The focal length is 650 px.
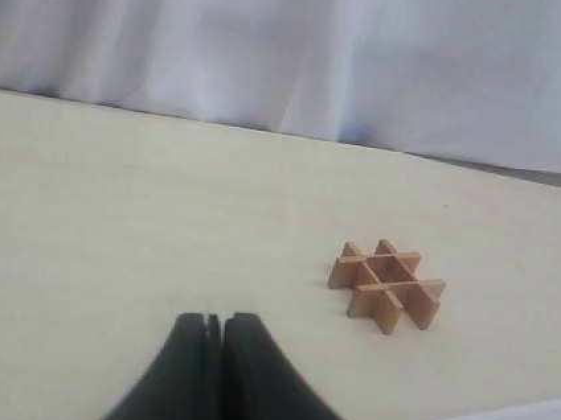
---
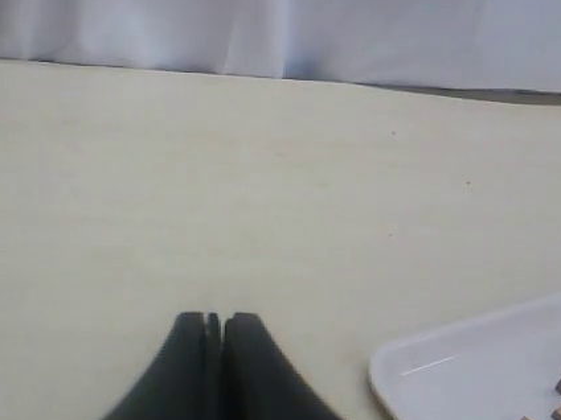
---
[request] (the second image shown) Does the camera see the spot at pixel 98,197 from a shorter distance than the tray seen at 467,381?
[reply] no
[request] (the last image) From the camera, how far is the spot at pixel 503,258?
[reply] That's 0.478 metres.
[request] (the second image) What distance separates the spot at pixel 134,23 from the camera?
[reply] That's 0.619 metres.
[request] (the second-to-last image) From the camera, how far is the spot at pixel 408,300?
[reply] It's 0.470 metres away.
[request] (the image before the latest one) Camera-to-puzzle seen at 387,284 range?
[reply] Estimated at 0.459 metres.
